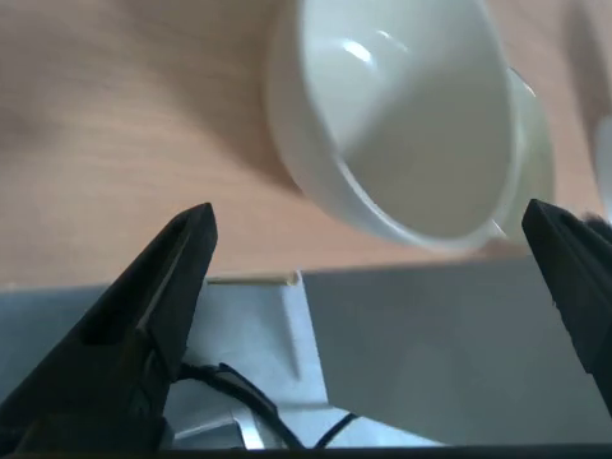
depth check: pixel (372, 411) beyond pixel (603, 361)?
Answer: yep
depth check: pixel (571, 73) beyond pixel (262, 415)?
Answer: nope
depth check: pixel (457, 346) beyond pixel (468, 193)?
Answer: yep
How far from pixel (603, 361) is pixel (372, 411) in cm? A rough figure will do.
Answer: around 90 cm
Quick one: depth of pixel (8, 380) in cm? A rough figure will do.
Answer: around 78 cm
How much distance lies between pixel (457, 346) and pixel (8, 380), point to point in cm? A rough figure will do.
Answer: around 80 cm
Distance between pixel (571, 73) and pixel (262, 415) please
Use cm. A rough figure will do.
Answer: around 71 cm
